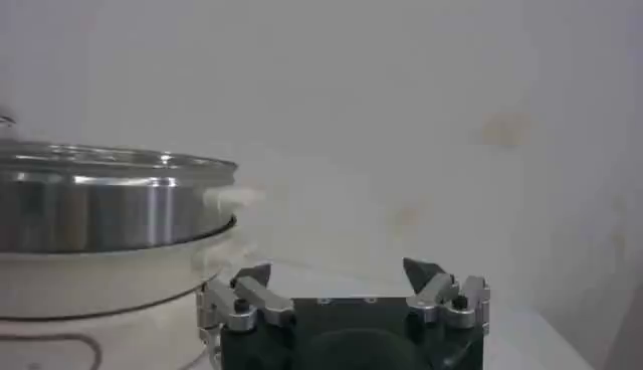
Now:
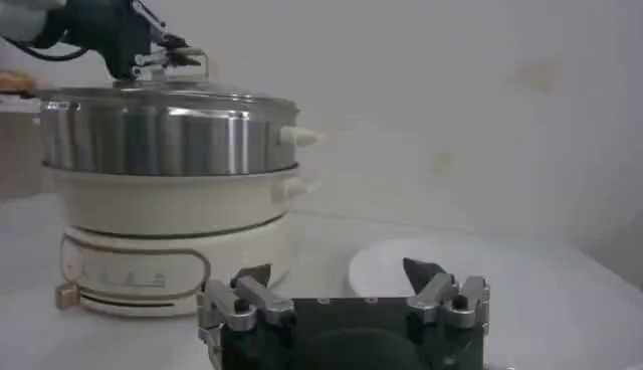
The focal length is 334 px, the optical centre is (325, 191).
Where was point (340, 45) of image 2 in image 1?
[308, 94]
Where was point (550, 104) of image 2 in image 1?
[514, 167]
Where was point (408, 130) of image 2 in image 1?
[373, 183]
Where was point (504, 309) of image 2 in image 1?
out of view
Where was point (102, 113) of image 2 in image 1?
out of view
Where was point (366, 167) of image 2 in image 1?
[329, 218]
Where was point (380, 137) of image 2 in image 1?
[344, 188]
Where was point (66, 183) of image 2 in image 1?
out of view
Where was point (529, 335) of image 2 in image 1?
out of view
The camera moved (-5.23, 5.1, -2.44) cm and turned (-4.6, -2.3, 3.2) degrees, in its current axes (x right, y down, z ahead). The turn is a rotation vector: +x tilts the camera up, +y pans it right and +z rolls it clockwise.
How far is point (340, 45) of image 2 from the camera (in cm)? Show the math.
Same point in image 1: (308, 94)
Lens distortion: small
Without the rotation = (308, 94) rotated by (4.6, 2.3, -3.2) degrees = (315, 65)
Parallax in x = 315 - 340 = -25 px
Pixels from centre = 315 - 325 = -10 px
Depth = (focal length × move right - pixels from centre × move ahead) / parallax = (334 × (-5.23) - (-10) × (-2.44)) / (-25) = (-1746.82 - 24.4) / (-25) = -1771.22 / (-25) = 70.8 cm
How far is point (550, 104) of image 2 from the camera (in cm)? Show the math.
Same point in image 1: (514, 167)
Lens distortion: small
Without the rotation = (514, 167) rotated by (4.6, 2.3, -3.2) degrees = (532, 128)
Parallax in y = 128 - 104 = 24 px
Pixels from centre = 128 - 191 = -63 px
Depth = (focal length × move down - pixels from centre × move ahead) / parallax = (334 × 5.1 - (-63) × (-2.44)) / 24 = (1703.4 - 153.72) / 24 = 1549.68 / 24 = 64.6 cm
